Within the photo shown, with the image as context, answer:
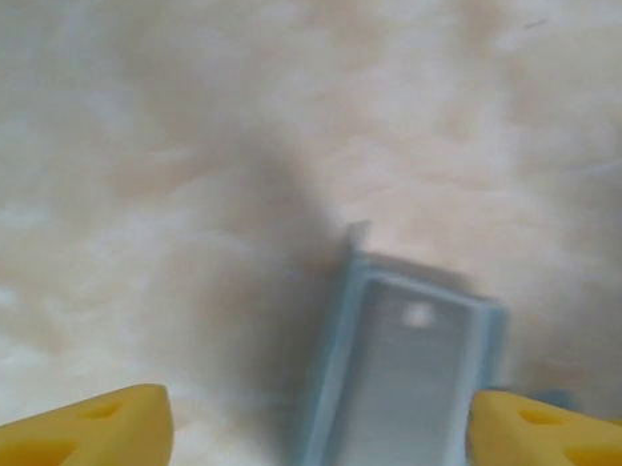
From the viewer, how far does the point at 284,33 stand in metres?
0.244

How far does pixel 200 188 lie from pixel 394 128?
0.335 feet

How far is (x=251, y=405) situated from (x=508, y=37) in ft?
0.790

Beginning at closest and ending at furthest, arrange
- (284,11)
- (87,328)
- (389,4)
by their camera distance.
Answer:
(87,328) < (284,11) < (389,4)

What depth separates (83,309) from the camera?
201 millimetres

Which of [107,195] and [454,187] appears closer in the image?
[107,195]

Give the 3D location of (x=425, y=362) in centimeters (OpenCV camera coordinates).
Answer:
(5.4, 6.2, 24.9)

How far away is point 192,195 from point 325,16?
11.1 cm

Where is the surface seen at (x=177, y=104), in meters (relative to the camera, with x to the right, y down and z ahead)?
(-0.057, -0.055, 0.222)

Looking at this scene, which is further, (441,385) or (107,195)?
(441,385)

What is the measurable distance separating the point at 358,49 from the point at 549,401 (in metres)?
0.209

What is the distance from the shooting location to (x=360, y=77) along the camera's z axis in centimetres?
25.6

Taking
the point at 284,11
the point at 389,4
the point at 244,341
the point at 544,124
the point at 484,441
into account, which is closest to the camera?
the point at 484,441

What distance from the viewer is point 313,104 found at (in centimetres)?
24.6

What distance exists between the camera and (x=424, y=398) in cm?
24.5

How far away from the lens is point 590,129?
311mm

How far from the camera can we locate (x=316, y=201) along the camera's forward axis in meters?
0.241

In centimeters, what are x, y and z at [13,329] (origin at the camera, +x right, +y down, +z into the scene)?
(-10.9, 3.5, 19.2)

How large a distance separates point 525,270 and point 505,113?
87 mm

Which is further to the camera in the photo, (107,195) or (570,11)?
(570,11)

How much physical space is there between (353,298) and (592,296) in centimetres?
15.3

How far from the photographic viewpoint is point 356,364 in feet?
0.766

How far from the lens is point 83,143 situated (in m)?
0.207
